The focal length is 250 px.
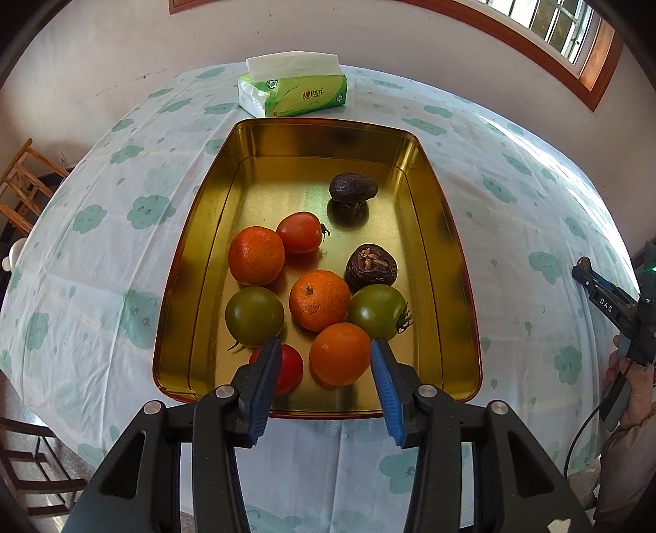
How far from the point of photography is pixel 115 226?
0.627 feet

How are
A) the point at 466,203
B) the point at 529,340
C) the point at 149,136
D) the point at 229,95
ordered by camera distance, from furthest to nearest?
the point at 229,95, the point at 149,136, the point at 466,203, the point at 529,340

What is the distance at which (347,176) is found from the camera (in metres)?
0.200

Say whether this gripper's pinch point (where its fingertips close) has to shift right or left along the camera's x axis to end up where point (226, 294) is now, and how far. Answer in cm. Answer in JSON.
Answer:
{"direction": "left", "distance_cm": 7.2}

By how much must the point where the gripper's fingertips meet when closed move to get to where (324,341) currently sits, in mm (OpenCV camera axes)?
(-1, -2, 0)

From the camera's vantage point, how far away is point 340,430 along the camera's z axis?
0.453ft

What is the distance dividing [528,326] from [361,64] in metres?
0.801

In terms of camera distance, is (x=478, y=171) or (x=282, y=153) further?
(x=478, y=171)

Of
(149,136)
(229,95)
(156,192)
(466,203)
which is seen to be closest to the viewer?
(156,192)

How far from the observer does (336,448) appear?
13.3 cm

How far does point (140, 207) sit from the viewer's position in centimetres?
20.3

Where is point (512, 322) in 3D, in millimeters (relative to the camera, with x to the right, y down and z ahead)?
(168, 39, 181)

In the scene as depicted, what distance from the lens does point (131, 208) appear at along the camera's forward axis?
203mm

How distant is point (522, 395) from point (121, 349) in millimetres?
331

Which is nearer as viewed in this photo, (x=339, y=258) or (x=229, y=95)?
(x=339, y=258)

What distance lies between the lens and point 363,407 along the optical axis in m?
0.146

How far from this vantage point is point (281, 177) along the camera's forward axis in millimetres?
227

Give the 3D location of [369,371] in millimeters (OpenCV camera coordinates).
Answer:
(28, 61, 156)

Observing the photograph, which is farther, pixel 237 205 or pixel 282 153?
pixel 282 153

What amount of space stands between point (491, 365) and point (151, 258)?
29.6cm

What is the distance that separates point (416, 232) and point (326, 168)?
10.9cm

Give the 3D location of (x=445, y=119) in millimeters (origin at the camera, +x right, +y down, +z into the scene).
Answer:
(207, -277, 340)

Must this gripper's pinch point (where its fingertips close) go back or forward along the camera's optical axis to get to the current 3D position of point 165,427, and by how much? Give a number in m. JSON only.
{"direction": "back", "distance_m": 0.074}

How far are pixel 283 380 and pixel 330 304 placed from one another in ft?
0.166

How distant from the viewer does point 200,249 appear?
16.3 centimetres

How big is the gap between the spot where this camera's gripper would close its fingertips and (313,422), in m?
0.056

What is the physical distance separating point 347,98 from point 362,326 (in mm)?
369
